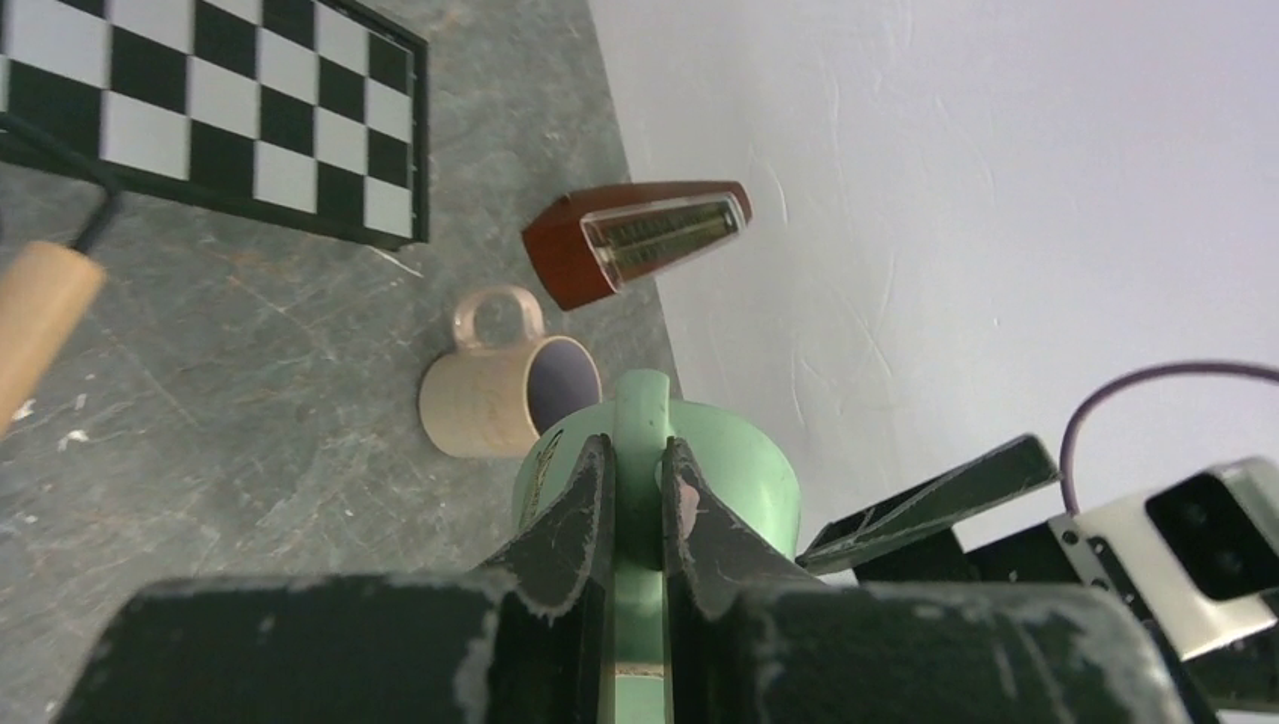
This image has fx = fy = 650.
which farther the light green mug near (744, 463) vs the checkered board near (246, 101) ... checkered board
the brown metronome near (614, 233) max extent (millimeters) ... 192
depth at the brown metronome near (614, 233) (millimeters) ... 597
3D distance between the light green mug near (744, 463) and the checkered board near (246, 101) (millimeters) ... 379
